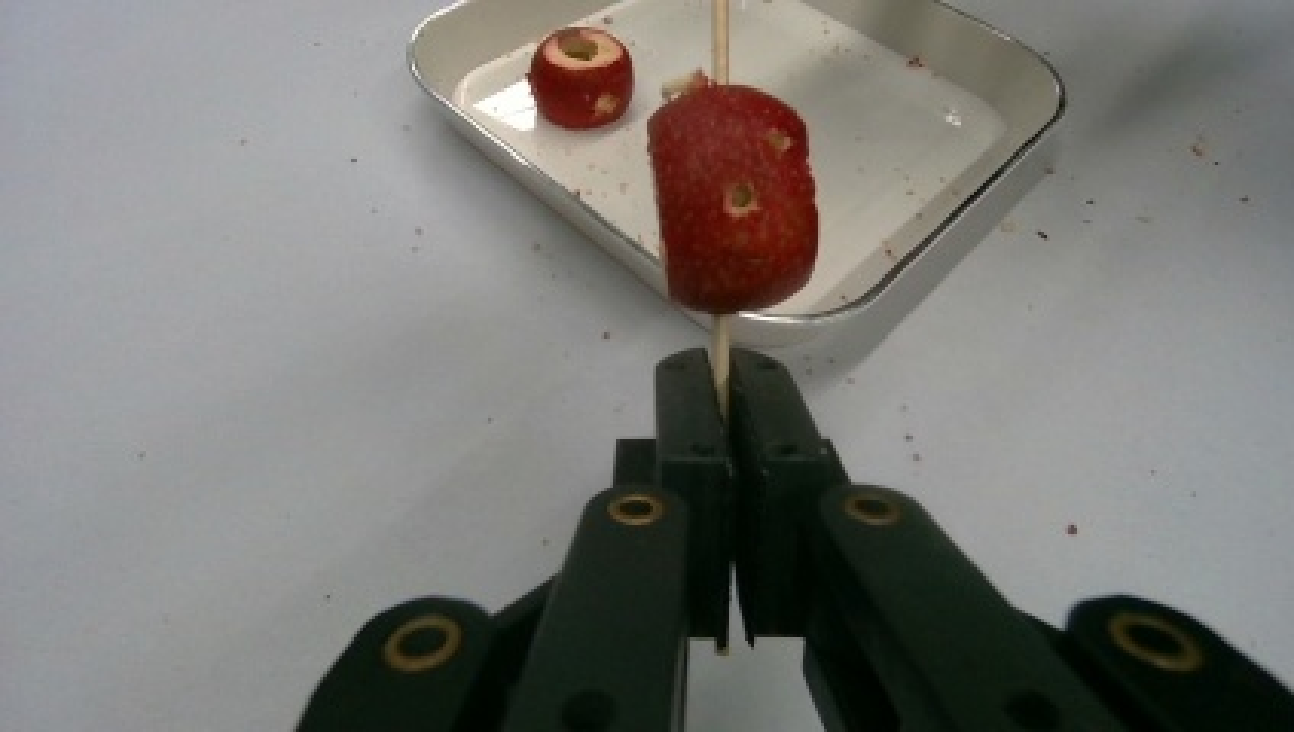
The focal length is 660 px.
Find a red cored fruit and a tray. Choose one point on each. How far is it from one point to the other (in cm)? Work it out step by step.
Red cored fruit: at (581, 65), depth ≈ 17.7 cm
Tray: at (929, 99), depth ≈ 21.0 cm
Offset across the image ≈ 10.8 cm
Depth offset = 21.0 − 17.7 = 3.3 cm
Total distance = √(offset across the image² + depth offset²) = √(10.8² + 3.3²) = 11.3 cm
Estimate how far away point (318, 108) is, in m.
0.194
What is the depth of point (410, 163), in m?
0.183
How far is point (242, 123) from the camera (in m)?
0.189
